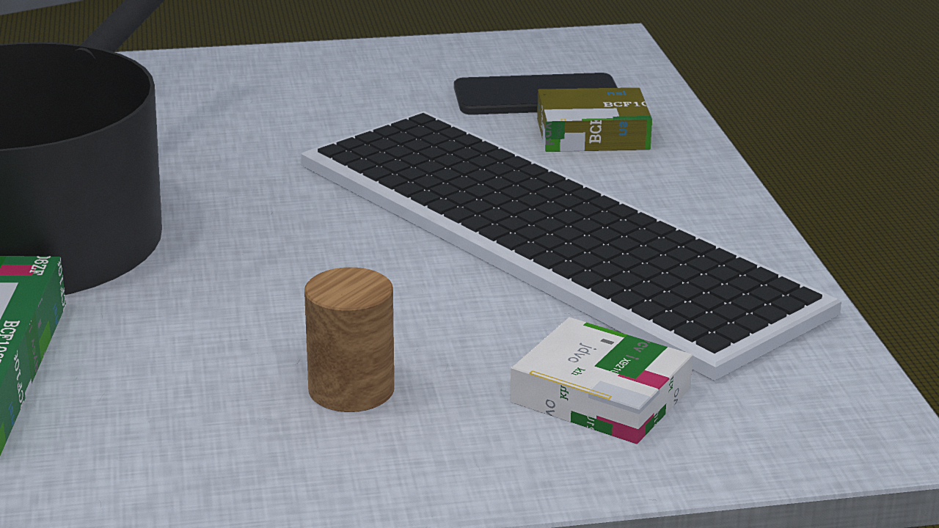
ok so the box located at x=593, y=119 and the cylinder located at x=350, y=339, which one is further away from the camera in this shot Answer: the box
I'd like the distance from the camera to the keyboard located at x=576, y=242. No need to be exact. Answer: 1.3 meters
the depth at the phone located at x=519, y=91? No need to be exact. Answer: 1.5 meters
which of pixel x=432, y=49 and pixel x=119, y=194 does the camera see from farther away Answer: pixel x=432, y=49
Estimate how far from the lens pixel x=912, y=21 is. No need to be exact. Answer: 3.6 meters
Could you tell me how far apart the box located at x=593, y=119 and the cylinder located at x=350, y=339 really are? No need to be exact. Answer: 0.4 meters
